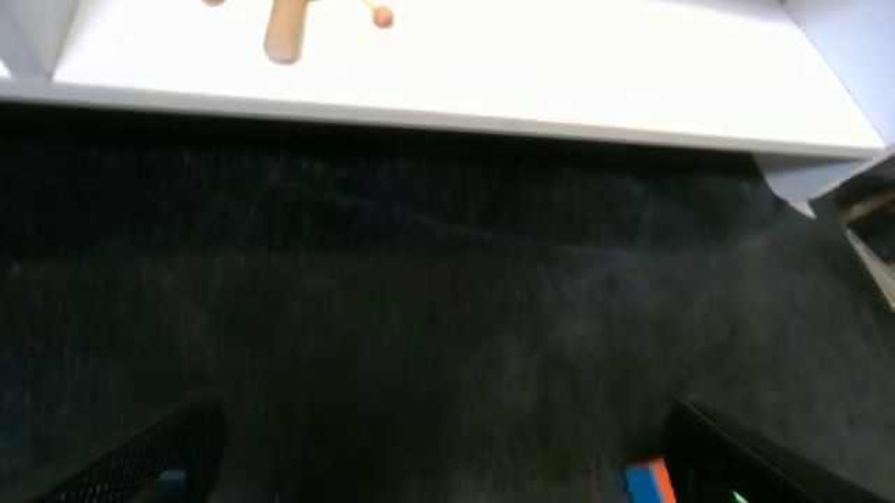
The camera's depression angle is 57 deg.
